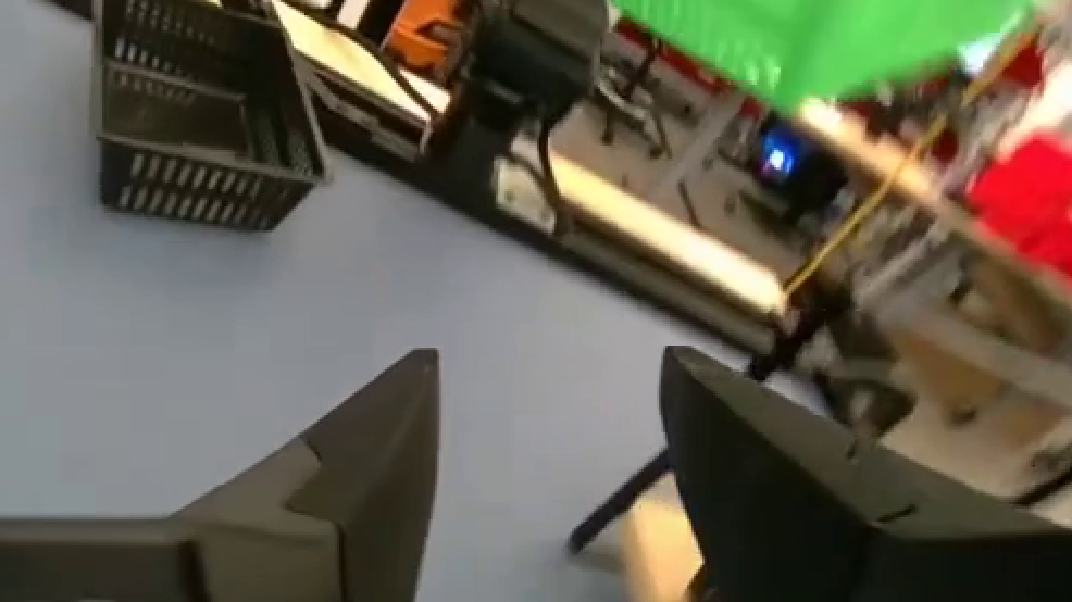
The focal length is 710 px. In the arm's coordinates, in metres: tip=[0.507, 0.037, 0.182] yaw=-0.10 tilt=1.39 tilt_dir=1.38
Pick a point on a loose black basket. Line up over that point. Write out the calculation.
Loose black basket: pixel (196, 98)
Where the gripper would land: below the image
Gap right in the image ≈ -0.132 m
Gap up in the image ≈ 0.332 m
Image right, in the arm's axes = (cos(yaw), sin(yaw)) = (cos(-0.10), sin(-0.10)) = (0.995, -0.100)
Image up, in the arm's axes = (-sin(yaw), cos(yaw)) = (0.100, 0.995)
Move = gap right × image right + gap up × image up = -0.132 × (0.995, -0.100) + 0.332 × (0.100, 0.995) = (-0.098, 0.344) m
New position = tip + move = (0.507, 0.037) + (-0.098, 0.344) = (0.409, 0.381) m
Distance to move = √((-0.098)² + 0.344²) = 0.358 m
Lined up before moving (within 0.02 m)? 0.358 ≥ 0.02, so no
